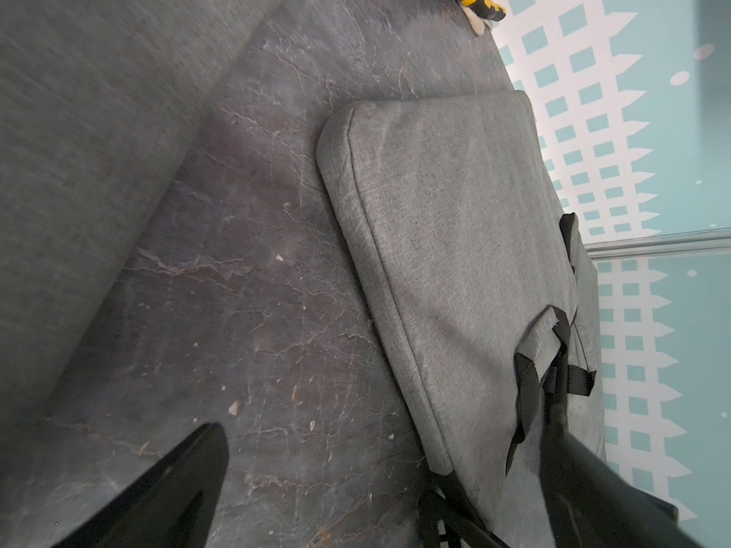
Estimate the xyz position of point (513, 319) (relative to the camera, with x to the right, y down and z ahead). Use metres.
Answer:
(0.144, 0.041, 0.312)

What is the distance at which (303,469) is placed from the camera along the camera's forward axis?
0.176m

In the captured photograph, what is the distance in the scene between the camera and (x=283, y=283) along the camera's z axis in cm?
17.4

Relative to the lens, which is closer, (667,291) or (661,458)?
(661,458)

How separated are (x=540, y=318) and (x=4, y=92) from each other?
0.421 meters

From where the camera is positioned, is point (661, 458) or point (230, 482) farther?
point (661, 458)

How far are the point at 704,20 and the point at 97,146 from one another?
0.656 metres

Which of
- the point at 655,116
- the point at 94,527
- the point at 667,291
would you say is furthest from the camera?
the point at 667,291

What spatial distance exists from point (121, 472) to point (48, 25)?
132 millimetres

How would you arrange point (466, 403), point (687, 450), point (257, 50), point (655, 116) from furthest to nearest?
1. point (687, 450)
2. point (655, 116)
3. point (466, 403)
4. point (257, 50)

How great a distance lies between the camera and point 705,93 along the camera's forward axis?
1.500ft

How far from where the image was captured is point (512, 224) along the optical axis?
336 millimetres

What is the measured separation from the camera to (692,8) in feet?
1.263

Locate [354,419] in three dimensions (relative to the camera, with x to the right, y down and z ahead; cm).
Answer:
(-0.6, 8.3, 20.4)

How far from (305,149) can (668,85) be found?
601mm

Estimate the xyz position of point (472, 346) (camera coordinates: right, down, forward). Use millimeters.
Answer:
(82, 51, 248)

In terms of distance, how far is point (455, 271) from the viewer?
0.240 meters

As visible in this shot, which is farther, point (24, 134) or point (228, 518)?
point (228, 518)

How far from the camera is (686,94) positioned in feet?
1.532

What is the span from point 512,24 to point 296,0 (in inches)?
16.66

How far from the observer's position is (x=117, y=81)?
0.320 feet

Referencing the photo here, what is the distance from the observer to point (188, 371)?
14.0 centimetres
